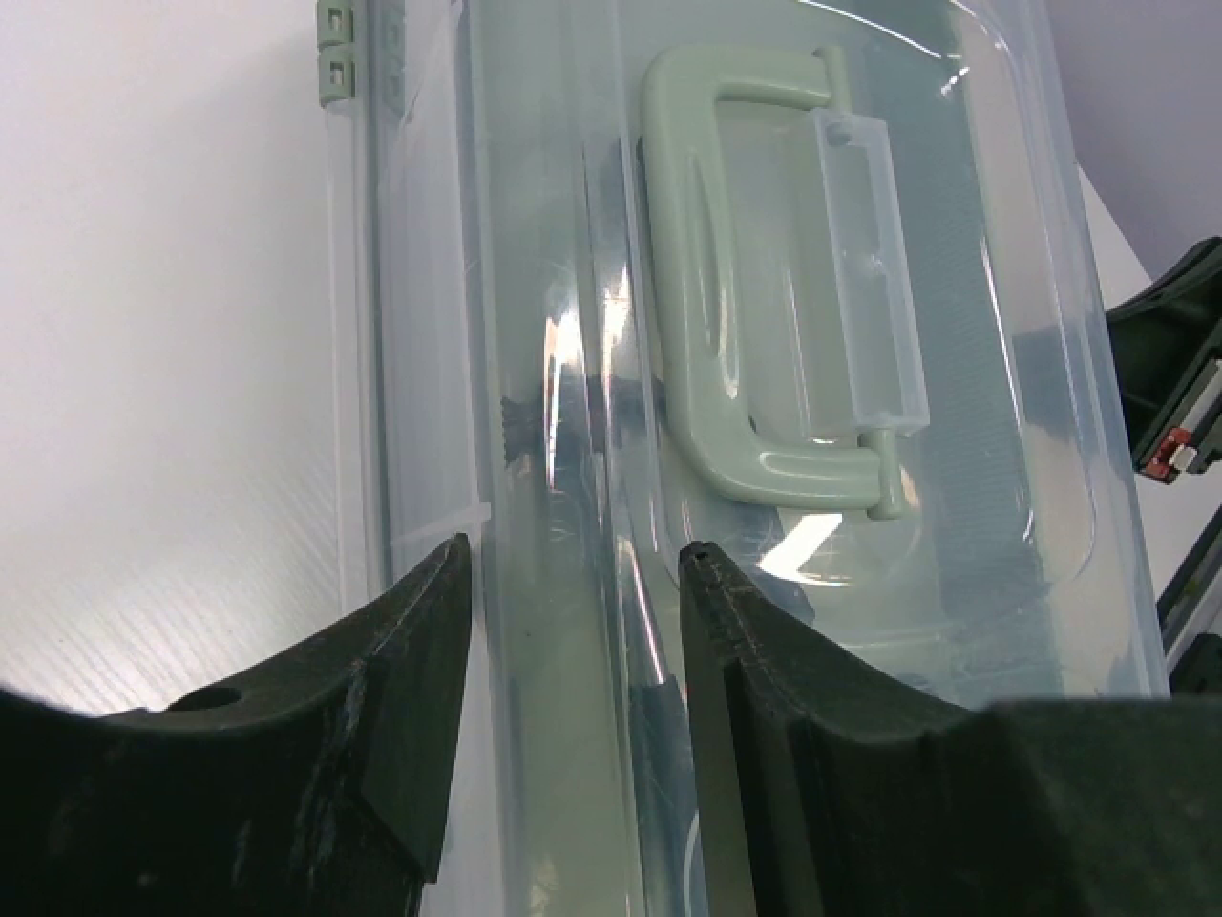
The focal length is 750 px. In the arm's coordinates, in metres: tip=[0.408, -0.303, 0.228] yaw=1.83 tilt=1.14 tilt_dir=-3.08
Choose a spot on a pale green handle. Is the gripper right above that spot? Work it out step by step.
Pale green handle: at (711, 287)
Spot straight below the gripper: (584, 561)
Gap right in the image: about 0.026 m
Gap up in the image: about 0.060 m
Image right, in the arm's axes = (cos(yaw), sin(yaw)) = (cos(1.83), sin(1.83)) = (-0.256, 0.967)
Image up, in the arm's axes = (-sin(yaw), cos(yaw)) = (-0.967, -0.256)
Move = gap right * image right + gap up * image up = 0.026 * (-0.256, 0.967) + 0.060 * (-0.967, -0.256) = (-0.065, 0.010) m
Goal = tip + move = (0.408, -0.303) + (-0.065, 0.010) = (0.343, -0.293) m
Length of the move = sqrt((-0.065)^2 + 0.010^2) = 0.066 m
Lined up (within 0.02 m)? 0.066 >= 0.02, so no
